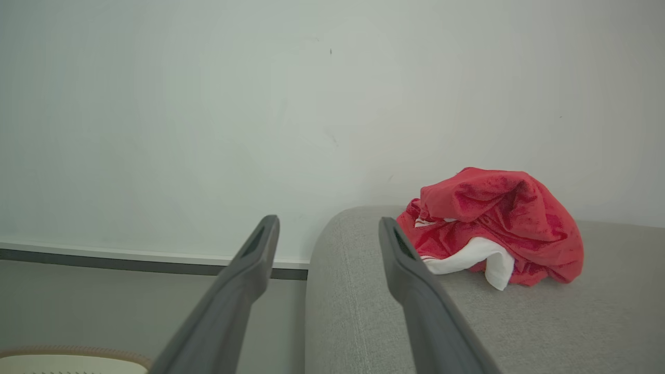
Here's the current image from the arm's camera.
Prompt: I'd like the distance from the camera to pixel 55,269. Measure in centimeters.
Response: about 64.6 cm

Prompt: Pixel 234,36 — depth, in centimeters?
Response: about 45.6 cm

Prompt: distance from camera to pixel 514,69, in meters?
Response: about 0.509 m

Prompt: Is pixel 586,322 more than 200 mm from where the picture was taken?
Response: yes

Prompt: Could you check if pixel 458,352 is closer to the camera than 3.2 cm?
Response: no

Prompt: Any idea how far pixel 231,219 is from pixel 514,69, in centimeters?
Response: about 72.7 cm

